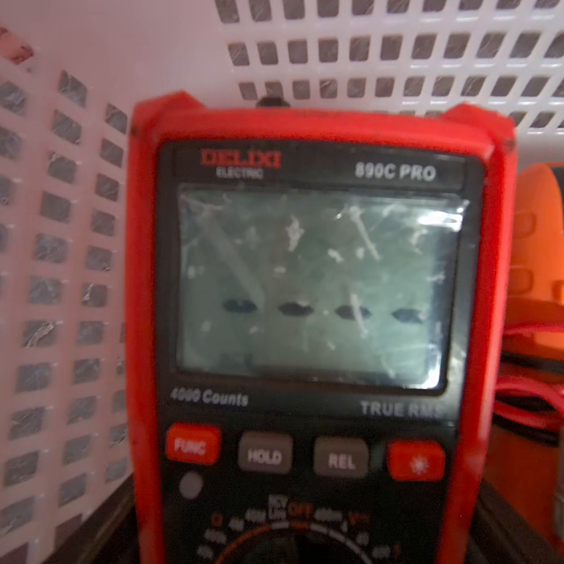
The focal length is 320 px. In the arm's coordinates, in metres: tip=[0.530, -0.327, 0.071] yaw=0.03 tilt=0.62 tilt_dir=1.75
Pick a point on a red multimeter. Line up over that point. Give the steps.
Red multimeter: pixel (306, 423)
Spot straight below the gripper: (300, 468)
Offset right in the image: about 0.005 m
Offset up in the image: about 0.020 m
Image right, in the arm's axes = (cos(yaw), sin(yaw)) = (cos(0.03), sin(0.03)) = (1.000, 0.030)
Image up, in the arm's axes = (-sin(yaw), cos(yaw)) = (-0.030, 1.000)
Move = offset right * image right + offset up * image up = 0.005 * (1.000, 0.030) + 0.020 * (-0.030, 1.000) = (0.004, 0.020) m
Target = tip + move = (0.530, -0.327) + (0.004, 0.020) = (0.534, -0.307) m
Length of the move = sqrt(0.004^2 + 0.020^2) = 0.02040 m
Lined up to begin with (within 0.02 m)? 0.02040 >= 0.02, so no
